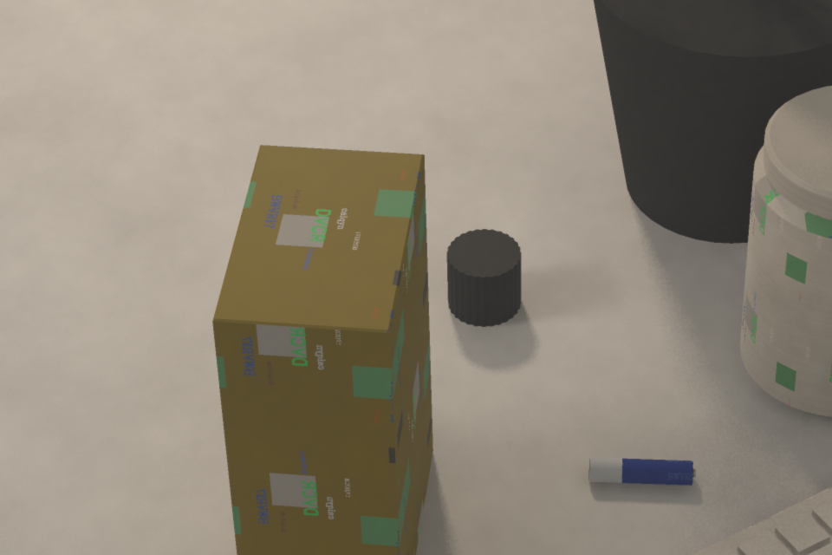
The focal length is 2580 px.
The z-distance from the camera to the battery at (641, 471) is 109.2 centimeters.
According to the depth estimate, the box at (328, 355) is 94.2 centimeters from the camera.
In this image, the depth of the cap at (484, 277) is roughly 115.6 centimeters.
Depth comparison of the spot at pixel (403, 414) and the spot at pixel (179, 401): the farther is the spot at pixel (179, 401).
